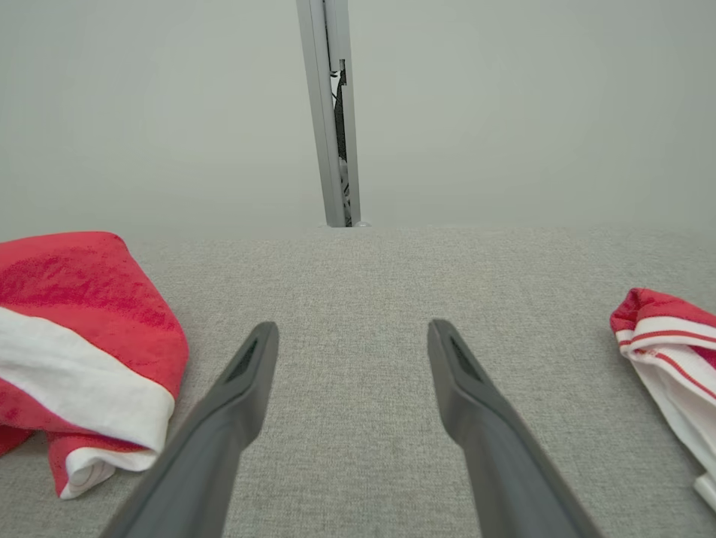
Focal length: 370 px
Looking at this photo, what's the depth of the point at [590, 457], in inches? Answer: 6.5 in
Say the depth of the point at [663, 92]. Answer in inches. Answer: 22.2 in
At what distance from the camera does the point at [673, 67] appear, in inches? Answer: 21.6 in
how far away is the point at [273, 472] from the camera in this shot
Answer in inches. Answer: 6.4 in
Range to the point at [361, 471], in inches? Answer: 6.4 in
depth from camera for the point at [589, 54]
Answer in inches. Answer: 21.7 in
